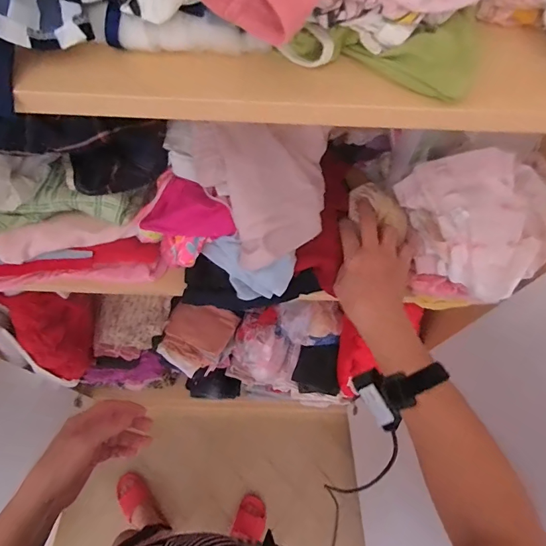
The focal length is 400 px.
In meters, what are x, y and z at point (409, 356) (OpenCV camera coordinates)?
(0.146, 0.090, 0.432)

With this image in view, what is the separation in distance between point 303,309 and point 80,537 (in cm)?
97.3

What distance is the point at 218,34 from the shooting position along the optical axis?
26.3 cm

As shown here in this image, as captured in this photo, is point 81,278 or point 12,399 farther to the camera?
point 12,399

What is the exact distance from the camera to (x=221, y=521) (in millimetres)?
1401

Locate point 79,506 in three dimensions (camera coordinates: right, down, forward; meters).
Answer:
(-0.600, 0.725, 1.253)

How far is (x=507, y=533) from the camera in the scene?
1.095 ft

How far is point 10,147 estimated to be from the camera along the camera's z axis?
17.19 inches

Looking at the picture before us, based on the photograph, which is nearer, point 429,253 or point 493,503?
point 493,503

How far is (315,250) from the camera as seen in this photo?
1.777 feet

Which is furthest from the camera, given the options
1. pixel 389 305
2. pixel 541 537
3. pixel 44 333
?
pixel 44 333

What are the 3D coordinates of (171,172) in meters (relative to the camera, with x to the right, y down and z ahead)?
(-0.123, -0.121, 0.487)

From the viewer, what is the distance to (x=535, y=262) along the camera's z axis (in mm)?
474

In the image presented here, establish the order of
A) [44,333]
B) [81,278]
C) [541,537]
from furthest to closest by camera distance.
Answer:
1. [44,333]
2. [81,278]
3. [541,537]

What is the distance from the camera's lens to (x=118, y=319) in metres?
1.161

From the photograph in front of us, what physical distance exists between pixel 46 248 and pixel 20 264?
0.111 ft

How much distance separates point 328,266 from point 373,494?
3.363ft

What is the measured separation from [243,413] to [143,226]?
1087 mm

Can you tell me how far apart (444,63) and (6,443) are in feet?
4.355

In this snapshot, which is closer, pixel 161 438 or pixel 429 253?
pixel 429 253

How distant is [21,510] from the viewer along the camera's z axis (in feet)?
1.328

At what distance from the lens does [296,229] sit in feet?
1.534

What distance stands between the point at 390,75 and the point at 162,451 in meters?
1.442
